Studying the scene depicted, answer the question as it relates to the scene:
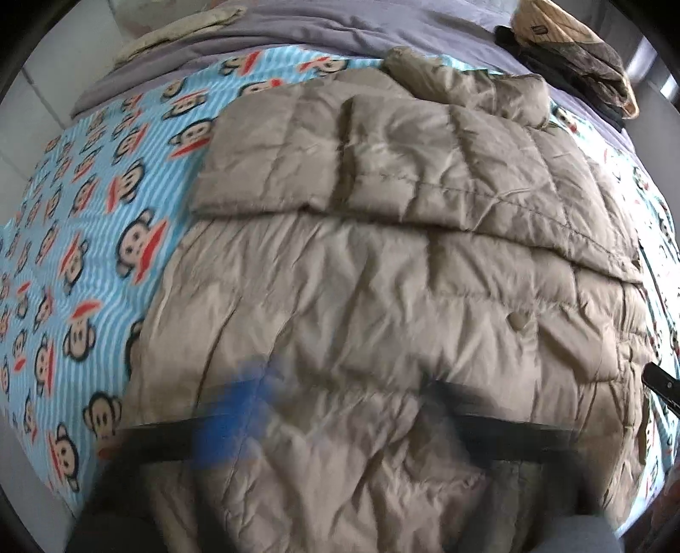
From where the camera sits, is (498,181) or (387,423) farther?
(498,181)

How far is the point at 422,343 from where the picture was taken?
145 mm

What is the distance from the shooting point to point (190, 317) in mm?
158

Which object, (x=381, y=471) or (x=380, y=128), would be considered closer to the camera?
(x=381, y=471)

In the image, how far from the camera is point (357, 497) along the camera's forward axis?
0.123 m

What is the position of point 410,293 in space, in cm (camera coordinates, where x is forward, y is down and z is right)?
(15.9, 0.2, 4.2)

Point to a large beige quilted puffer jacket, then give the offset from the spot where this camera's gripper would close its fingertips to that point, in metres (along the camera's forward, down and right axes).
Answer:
(382, 264), offset (0.038, -0.052, 0.026)

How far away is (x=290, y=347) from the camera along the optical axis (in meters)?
0.154

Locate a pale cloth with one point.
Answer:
(178, 30)

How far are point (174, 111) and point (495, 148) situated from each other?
1.411 feet

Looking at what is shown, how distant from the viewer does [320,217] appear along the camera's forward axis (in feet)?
0.598

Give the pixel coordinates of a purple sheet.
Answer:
[319, 38]

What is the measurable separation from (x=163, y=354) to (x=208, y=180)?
0.149 metres

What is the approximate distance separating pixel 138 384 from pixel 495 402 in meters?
0.243

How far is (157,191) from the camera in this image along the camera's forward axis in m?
0.226

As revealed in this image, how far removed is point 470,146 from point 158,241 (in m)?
0.305

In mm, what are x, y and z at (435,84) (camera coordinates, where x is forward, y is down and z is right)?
(211, -229, 103)

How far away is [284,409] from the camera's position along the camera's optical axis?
144mm

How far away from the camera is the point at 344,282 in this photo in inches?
6.50

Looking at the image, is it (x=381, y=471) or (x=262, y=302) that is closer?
(x=381, y=471)
